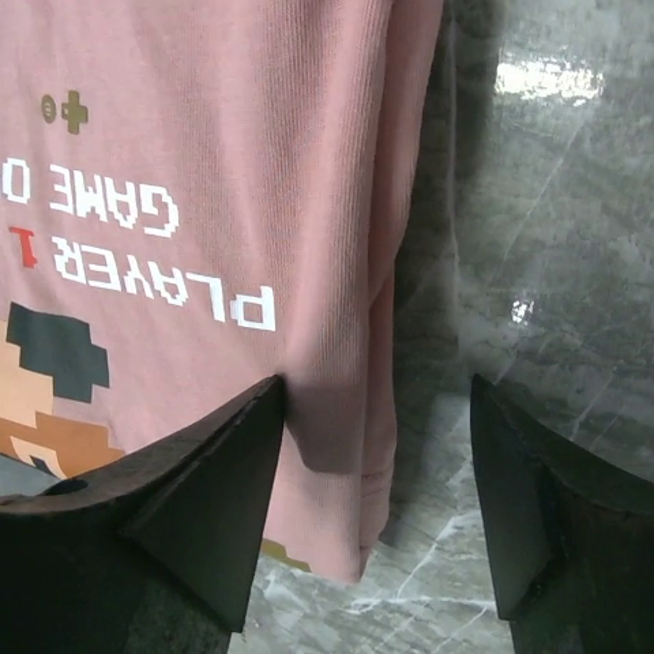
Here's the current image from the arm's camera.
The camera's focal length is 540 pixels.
Distance between end-effector fingertips and the fabric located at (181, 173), in inches?
3
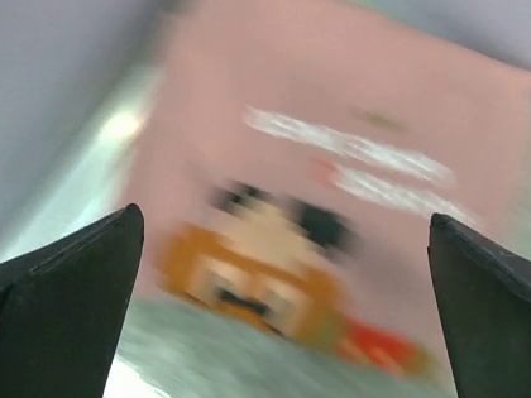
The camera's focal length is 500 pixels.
Distance between end-effector fingertips and the fabric located at (315, 125), in inches?
7
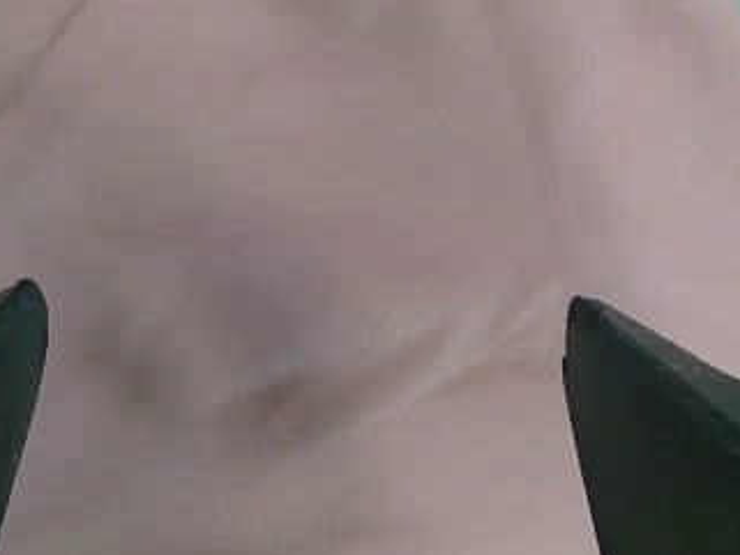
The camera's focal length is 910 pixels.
Distance between end-effector fingertips and the pink cloth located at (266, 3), in inches?
5
